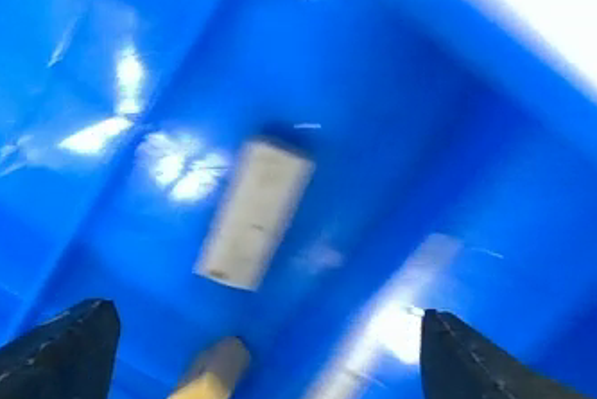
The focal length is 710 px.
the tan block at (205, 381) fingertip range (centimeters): 11.1
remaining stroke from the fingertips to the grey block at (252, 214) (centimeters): 7.5
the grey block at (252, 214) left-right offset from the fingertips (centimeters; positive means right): -0.8
